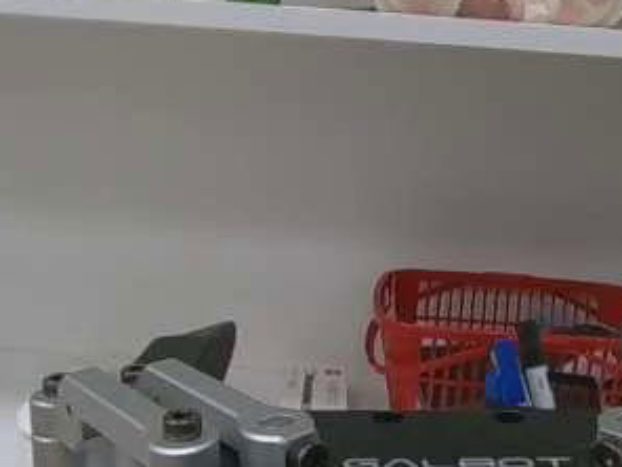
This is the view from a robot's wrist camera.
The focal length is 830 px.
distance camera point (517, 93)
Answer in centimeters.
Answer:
75.7 centimeters
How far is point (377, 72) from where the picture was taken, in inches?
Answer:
30.2 inches
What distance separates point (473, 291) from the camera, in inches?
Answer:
31.1 inches
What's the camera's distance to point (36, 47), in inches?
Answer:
31.4 inches
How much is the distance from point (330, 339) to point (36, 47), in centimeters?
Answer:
39.7 centimeters
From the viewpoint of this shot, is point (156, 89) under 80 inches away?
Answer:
Yes
